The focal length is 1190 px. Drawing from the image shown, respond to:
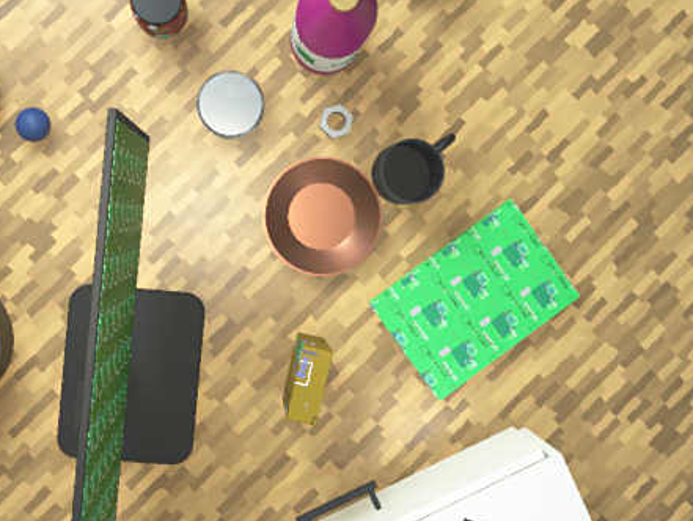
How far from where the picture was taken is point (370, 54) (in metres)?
1.534

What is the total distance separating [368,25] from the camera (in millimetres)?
1288

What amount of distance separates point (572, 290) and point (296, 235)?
368 mm

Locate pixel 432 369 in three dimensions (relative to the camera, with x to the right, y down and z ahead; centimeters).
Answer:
(11.2, 14.0, 153.7)

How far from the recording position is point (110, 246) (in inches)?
43.59

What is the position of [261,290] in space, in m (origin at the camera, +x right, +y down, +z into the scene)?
(-0.109, 0.038, 1.533)

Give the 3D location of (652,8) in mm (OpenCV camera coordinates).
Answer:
(406, -333, 1563)

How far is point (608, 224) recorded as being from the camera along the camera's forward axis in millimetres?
1568

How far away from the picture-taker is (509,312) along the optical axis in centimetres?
154.3

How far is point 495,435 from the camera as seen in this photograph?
5.079 ft

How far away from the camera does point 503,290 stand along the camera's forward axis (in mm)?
1541

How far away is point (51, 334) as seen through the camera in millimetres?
1512

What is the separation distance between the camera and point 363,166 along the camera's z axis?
1538mm
